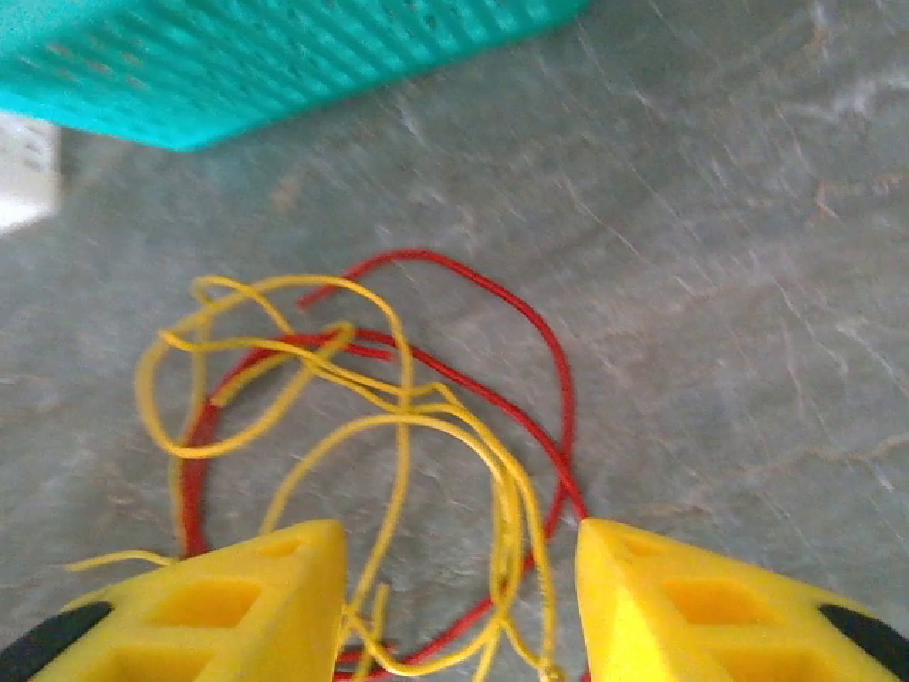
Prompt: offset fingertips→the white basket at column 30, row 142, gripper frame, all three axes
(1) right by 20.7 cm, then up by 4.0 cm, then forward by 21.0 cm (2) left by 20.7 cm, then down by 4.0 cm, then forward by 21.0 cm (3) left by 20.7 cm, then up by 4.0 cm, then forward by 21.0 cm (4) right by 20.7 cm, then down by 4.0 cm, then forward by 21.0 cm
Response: (3) left by 20.7 cm, then up by 4.0 cm, then forward by 21.0 cm

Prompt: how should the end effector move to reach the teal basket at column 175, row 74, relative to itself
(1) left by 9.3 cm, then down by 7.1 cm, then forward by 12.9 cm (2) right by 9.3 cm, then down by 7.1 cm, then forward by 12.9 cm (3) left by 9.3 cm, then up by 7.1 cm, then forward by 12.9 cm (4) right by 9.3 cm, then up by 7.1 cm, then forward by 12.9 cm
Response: (3) left by 9.3 cm, then up by 7.1 cm, then forward by 12.9 cm

